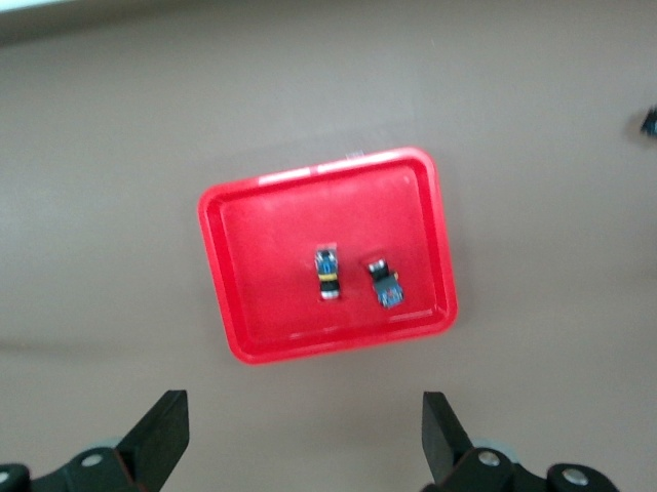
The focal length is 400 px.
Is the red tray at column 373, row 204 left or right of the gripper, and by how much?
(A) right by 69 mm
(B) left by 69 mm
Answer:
A
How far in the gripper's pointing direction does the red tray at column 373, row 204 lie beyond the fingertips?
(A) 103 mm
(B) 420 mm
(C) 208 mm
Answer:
B
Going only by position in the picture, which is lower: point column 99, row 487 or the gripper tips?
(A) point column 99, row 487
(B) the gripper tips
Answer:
A
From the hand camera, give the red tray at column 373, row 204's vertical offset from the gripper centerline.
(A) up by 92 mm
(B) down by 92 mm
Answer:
A
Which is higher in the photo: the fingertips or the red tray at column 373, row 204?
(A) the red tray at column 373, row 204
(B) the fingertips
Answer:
A
